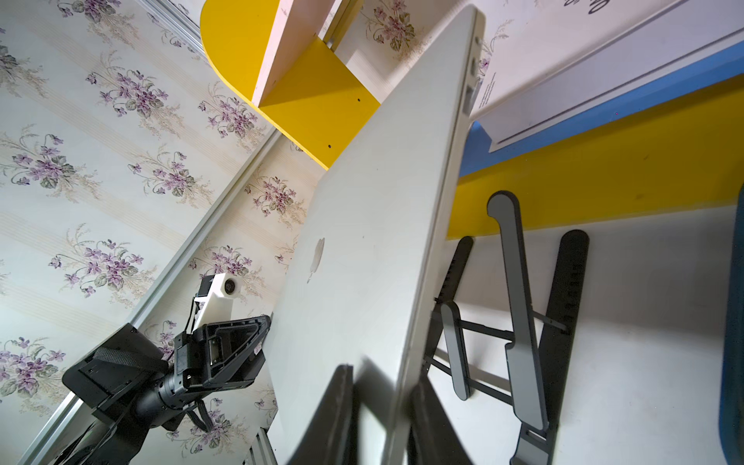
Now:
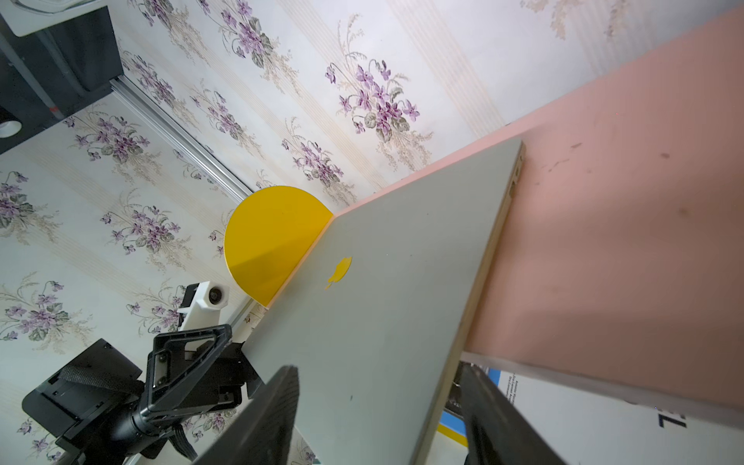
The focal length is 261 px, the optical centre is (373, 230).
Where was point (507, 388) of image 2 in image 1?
[487, 89]
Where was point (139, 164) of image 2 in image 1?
[115, 24]
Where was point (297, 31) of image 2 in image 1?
out of view
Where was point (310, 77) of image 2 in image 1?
out of view
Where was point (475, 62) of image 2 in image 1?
out of view
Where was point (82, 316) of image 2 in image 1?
[88, 170]
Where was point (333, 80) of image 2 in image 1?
out of view
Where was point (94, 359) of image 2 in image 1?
moved
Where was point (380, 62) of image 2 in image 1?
out of view
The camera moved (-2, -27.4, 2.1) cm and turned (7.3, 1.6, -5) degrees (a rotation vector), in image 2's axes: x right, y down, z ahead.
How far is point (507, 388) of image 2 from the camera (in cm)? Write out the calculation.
In image 1: (487, 89)
Lens distortion: small, but non-square pixels can throw off triangulation
Depth ≈ 30.4 cm
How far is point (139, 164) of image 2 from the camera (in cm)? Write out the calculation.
In image 1: (115, 24)
Lens distortion: small, but non-square pixels can throw off triangulation
Depth ≈ 63.2 cm
